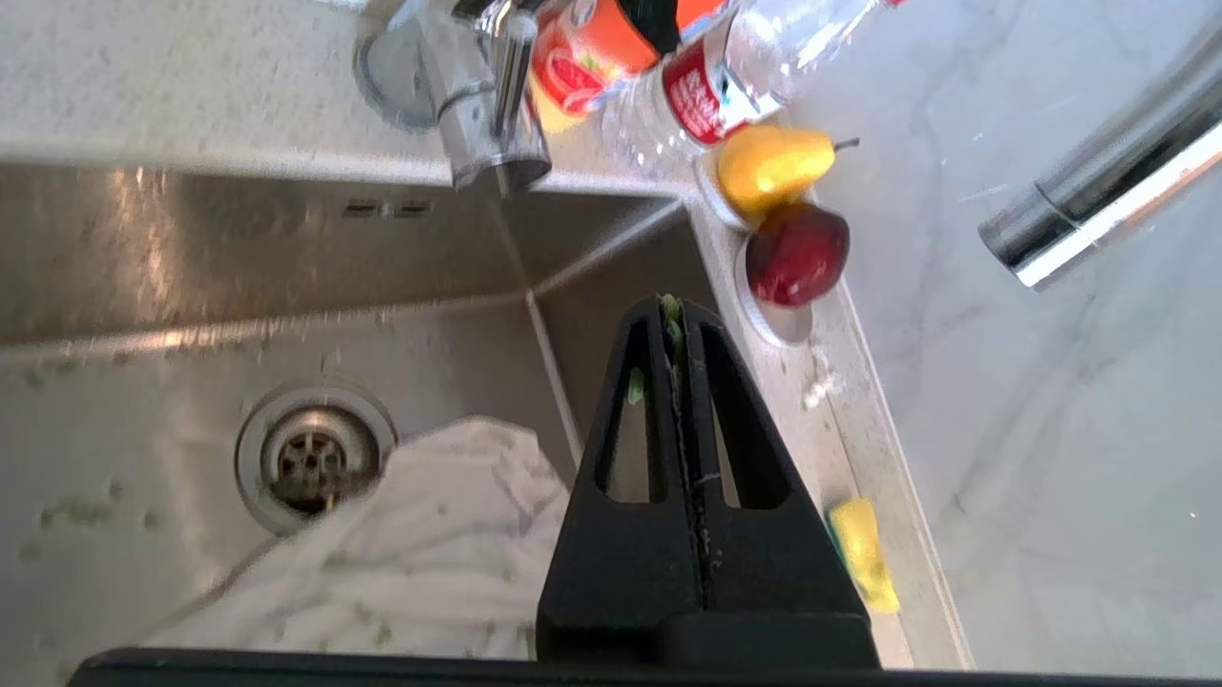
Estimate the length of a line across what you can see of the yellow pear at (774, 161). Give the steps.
Actual size ≈ 9.4 cm
Endpoints: (721, 188), (826, 135)
Size in the image = √((826 − 721)² + (188 − 135)²) = 118 px
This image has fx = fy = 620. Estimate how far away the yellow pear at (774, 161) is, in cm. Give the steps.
Distance = focal length × actual size ÷ size in the image = 620 × 9.4 ÷ 118 = 49.4 cm
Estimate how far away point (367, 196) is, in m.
0.35
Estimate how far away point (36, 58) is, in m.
0.24
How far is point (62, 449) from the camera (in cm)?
38.4
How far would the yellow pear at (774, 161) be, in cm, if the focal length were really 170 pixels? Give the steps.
Distance = focal length × actual size ÷ size in the image = 170 × 9.4 ÷ 118 = 13.5 cm
